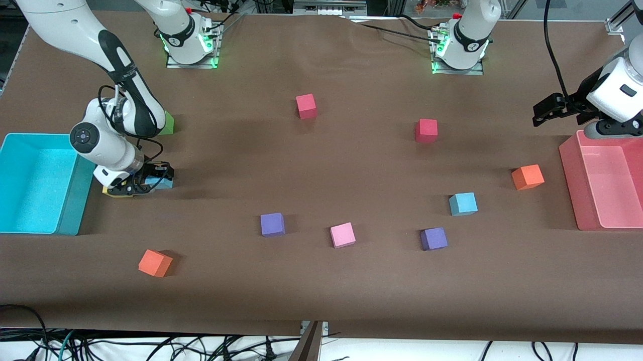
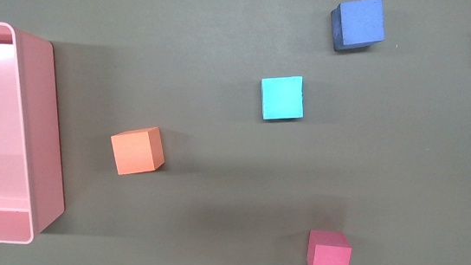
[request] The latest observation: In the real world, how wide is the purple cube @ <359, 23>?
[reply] Just about 0.078 meters.
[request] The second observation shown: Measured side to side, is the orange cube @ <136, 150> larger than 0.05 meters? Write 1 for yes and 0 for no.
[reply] 1
